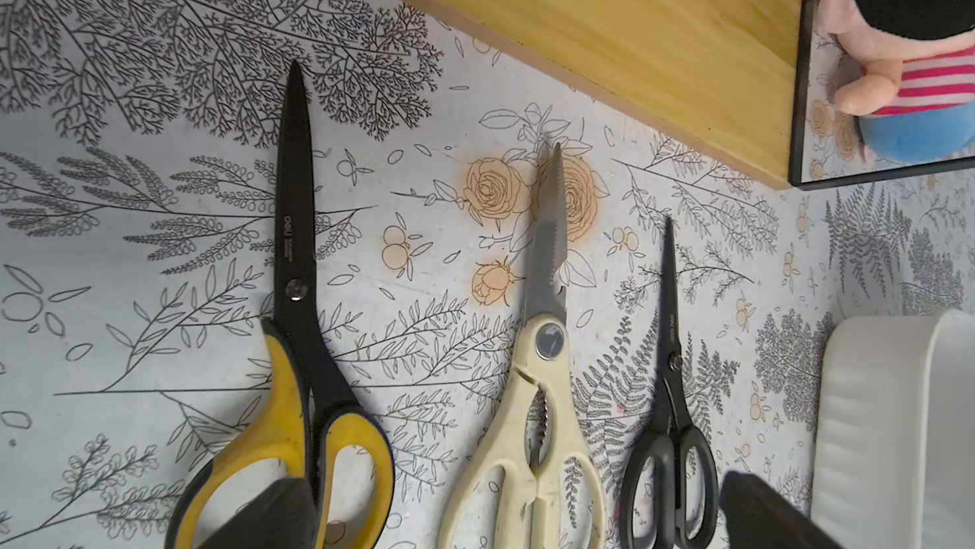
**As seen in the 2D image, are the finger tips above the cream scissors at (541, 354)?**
no

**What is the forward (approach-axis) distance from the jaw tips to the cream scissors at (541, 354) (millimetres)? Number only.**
91

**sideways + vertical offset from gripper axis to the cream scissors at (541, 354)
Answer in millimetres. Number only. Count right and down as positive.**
15, 41

